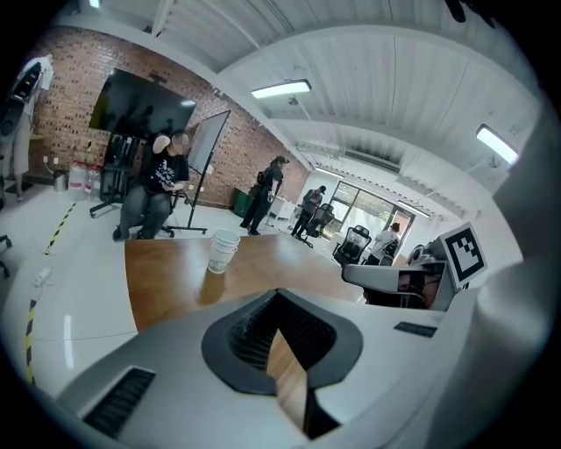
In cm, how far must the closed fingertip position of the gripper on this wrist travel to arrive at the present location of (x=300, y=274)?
48.9

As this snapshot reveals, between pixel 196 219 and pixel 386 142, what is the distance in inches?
158.34

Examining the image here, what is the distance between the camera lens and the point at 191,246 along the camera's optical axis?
399mm

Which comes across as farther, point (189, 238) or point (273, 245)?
point (189, 238)

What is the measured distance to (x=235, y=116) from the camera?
7.904 ft

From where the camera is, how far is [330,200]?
16.836ft

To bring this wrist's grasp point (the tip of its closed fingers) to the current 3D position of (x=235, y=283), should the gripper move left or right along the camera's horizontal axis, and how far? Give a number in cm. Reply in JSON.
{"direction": "left", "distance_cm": 12.7}

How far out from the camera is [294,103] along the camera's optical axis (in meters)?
1.801

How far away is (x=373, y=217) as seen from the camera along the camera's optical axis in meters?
4.360

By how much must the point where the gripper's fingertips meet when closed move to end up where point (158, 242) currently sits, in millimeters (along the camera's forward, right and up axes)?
(220, -380, -17)

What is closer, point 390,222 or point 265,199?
point 265,199

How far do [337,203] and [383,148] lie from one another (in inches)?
113.25

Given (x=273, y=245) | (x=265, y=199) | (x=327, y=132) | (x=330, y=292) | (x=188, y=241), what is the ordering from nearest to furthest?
1. (x=188, y=241)
2. (x=330, y=292)
3. (x=273, y=245)
4. (x=265, y=199)
5. (x=327, y=132)

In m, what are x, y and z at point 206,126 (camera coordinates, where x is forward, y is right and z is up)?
(1.724, -1.135, 1.507)

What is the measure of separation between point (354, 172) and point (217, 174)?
4.601 m

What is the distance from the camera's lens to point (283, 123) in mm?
3261

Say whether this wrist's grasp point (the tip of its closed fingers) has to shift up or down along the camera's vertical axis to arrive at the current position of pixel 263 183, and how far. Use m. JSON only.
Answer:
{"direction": "up", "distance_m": 0.734}

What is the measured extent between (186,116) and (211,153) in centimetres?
71.5

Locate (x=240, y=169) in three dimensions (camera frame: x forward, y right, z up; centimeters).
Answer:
(320.9, -92.9, 129.4)

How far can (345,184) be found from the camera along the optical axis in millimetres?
4864

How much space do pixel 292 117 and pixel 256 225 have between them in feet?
8.727

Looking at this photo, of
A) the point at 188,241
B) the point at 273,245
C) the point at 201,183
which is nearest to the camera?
the point at 188,241

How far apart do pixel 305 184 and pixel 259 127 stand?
332.1 centimetres

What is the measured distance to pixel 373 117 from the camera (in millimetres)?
1628

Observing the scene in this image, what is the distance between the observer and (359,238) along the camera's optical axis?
2.350m

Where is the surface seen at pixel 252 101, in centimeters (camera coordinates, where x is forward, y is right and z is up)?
(244.9, -58.0, 278.0)

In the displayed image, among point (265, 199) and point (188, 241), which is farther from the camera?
point (265, 199)
